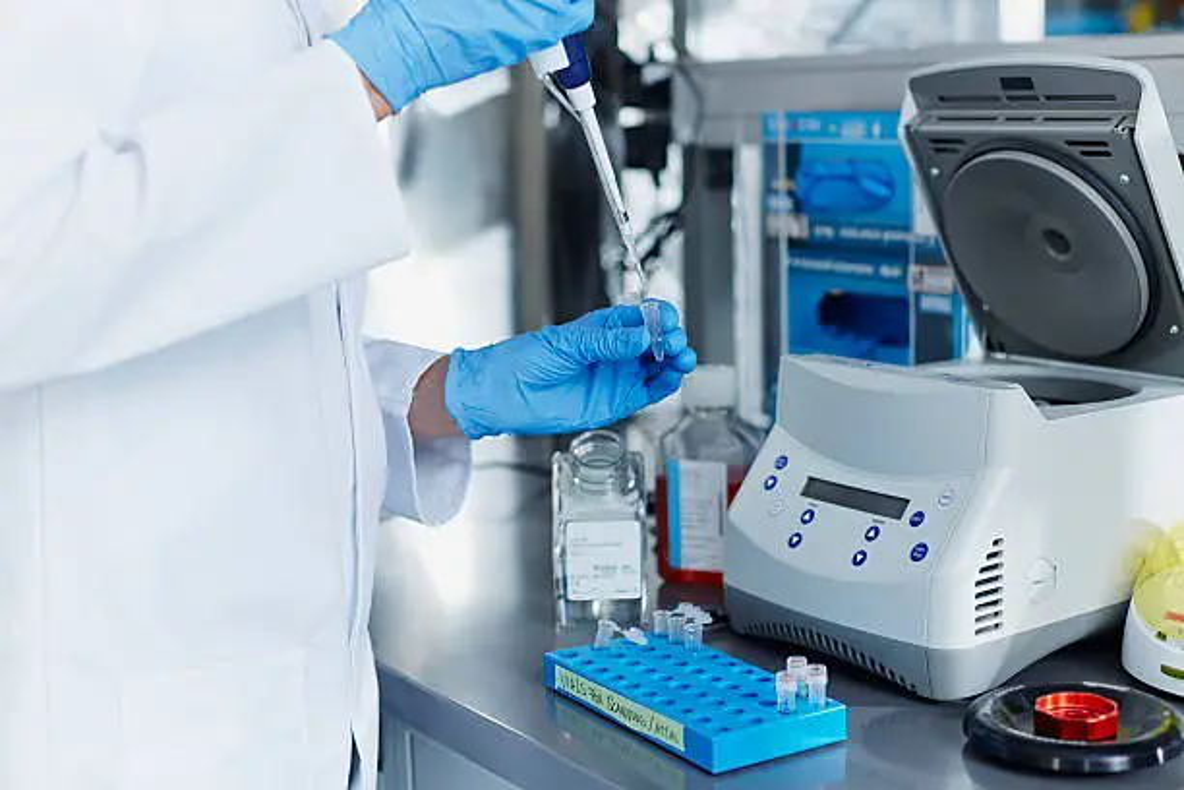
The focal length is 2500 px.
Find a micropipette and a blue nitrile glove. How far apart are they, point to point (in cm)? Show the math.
Micropipette: pixel (581, 105), depth ≈ 156.5 cm
Blue nitrile glove: pixel (567, 376), depth ≈ 167.7 cm
Gap across the image ≈ 16.9 cm
Depth gap = 167.7 - 156.5 = 11.2 cm
Distance = sqrt(gap across the image^2 + depth gap^2) = sqrt(16.9^2 + 11.2^2) = 20.3 cm
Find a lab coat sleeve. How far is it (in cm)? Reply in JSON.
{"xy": [407, 455], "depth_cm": 169.3}
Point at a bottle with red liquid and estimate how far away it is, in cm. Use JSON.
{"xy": [701, 477], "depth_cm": 179.8}
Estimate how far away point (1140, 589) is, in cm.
155.1
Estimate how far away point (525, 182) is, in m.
2.349
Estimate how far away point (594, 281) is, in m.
2.381
